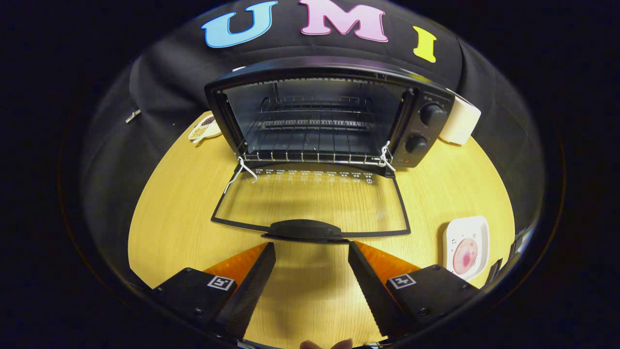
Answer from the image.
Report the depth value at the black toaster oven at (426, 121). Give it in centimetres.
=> Approximately 16.3 centimetres.
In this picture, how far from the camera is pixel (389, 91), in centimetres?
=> Approximately 19.3 centimetres.
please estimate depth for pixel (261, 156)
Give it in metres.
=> Approximately 0.243 metres.
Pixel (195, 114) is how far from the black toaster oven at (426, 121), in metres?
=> Approximately 0.870 metres.
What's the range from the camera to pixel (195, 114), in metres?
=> Approximately 0.542 metres.
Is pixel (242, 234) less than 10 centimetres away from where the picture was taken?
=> Nope.
